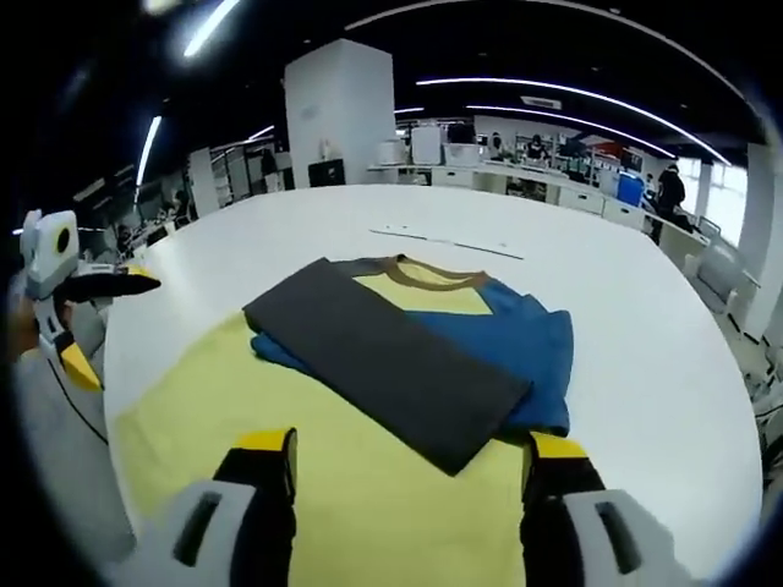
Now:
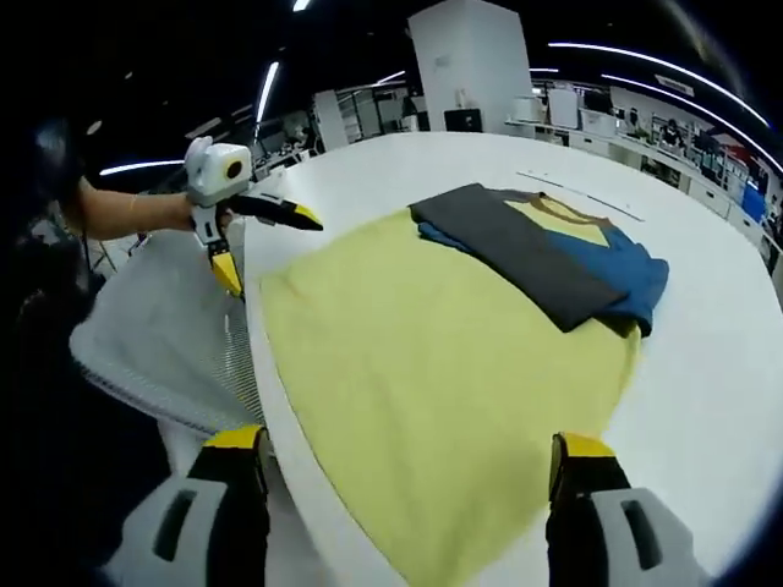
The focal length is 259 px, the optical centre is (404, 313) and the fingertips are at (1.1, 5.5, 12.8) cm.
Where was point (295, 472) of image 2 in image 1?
out of view
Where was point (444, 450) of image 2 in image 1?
out of view
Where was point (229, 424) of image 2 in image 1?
out of view
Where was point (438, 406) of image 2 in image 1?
out of view
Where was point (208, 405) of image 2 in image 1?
out of view
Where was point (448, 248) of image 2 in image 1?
[289, 371]
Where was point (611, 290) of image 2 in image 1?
[508, 384]
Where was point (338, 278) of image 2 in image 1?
[179, 426]
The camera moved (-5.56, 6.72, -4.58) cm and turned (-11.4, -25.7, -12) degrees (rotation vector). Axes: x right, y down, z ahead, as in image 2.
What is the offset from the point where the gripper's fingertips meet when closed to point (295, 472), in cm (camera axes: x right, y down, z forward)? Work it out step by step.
Match in image 1: out of view, so can't triangulate
Estimated depth ≈ 13.6 cm
Right of the camera ≈ -7.2 cm
Down from the camera ≈ 10.5 cm
From the fingertips = (right, down, depth) - fingertips = (-7.2, 10.5, 13.6) - (1.1, 5.5, 12.8) = (-8.3, 5.0, 0.8) cm
Is that point where the fingertips would close? no
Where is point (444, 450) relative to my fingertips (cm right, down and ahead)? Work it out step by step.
Match in image 1: out of view, so can't triangulate
Estimated depth ≈ 13.4 cm
Right of the camera ≈ 2.3 cm
Down from the camera ≈ 8.0 cm
From the fingertips = (right, down, depth) - fingertips = (2.3, 8.0, 13.4) - (1.1, 5.5, 12.8) = (1.2, 2.5, 0.6) cm
Is that point where the fingertips would close? no
